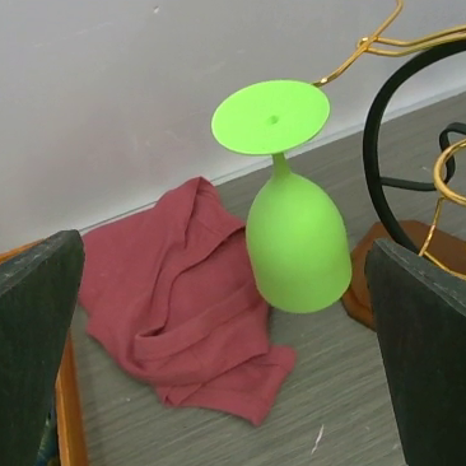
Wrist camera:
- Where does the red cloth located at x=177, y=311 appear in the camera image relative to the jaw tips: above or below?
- Below
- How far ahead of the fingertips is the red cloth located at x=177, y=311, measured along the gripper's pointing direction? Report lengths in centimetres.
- 13.8 cm
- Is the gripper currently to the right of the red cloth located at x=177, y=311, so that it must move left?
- Yes
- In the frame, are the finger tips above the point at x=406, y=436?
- Yes
